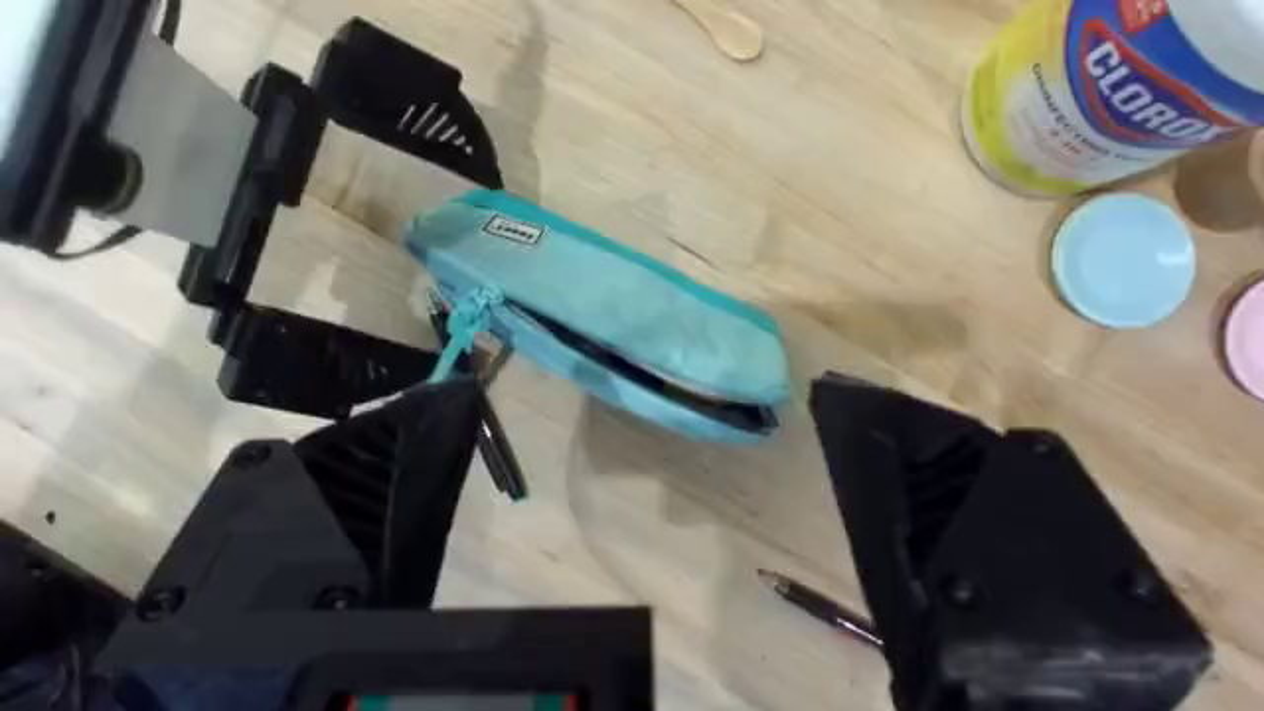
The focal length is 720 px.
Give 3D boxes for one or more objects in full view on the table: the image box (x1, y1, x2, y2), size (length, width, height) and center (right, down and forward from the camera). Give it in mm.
teal pencil case: [405, 190, 790, 442]; [216, 98, 100]; [-19, -20, 405] mm

